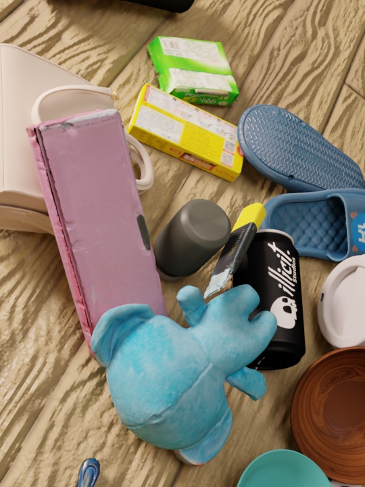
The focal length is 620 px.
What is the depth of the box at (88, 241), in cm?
60.0
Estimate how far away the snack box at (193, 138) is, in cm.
79.8
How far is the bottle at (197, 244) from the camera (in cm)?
66.9
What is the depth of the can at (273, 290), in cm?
70.6
